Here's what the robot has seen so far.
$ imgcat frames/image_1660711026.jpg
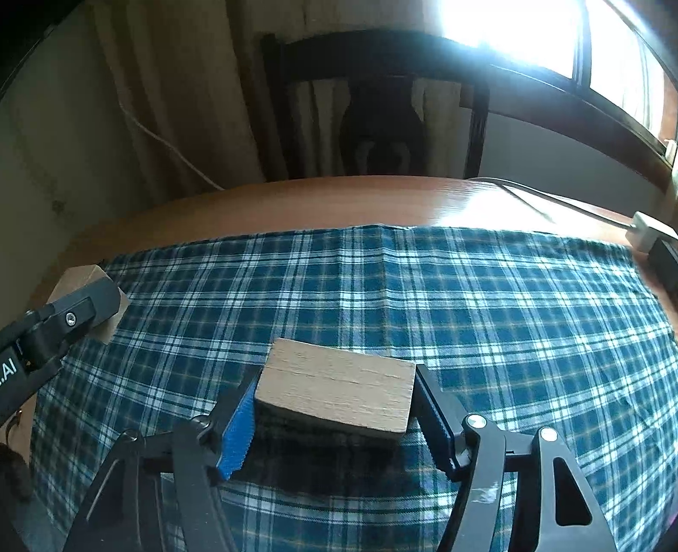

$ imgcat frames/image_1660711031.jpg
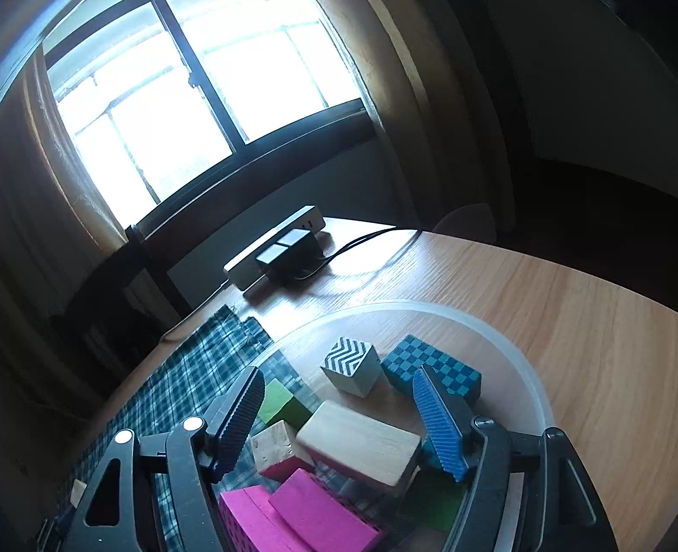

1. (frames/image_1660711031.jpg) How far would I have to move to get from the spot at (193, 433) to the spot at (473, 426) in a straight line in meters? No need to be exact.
Around 0.08 meters.
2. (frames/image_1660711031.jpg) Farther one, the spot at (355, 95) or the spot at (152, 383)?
The spot at (355, 95).
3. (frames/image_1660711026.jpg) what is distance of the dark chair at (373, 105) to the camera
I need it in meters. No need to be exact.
Around 0.36 meters.
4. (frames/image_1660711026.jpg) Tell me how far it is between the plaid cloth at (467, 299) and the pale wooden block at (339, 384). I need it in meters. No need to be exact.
Around 0.10 meters.
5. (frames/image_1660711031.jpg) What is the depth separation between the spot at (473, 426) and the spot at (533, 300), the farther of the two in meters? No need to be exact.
Around 0.19 meters.
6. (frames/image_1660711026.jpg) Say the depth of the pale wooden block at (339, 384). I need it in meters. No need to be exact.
Around 0.09 meters.
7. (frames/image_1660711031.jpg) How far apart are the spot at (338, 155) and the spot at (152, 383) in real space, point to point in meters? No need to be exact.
Around 1.22 meters.
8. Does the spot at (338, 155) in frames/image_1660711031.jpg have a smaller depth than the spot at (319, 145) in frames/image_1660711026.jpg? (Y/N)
N.
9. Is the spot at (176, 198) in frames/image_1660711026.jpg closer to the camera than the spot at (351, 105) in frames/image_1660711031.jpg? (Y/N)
Y.
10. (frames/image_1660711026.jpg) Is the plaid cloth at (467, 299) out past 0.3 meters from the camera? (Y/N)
N.
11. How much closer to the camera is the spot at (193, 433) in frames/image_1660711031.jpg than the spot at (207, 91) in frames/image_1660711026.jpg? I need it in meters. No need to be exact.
0.26 meters.
